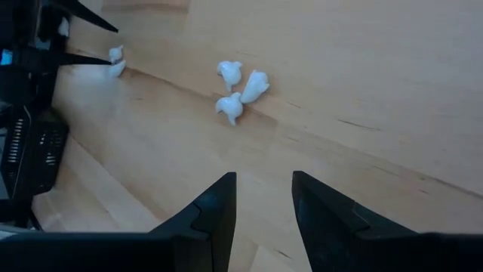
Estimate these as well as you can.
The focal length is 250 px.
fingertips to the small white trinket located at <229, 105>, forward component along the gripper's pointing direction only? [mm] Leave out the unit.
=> 97
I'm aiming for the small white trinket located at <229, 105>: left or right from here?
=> left
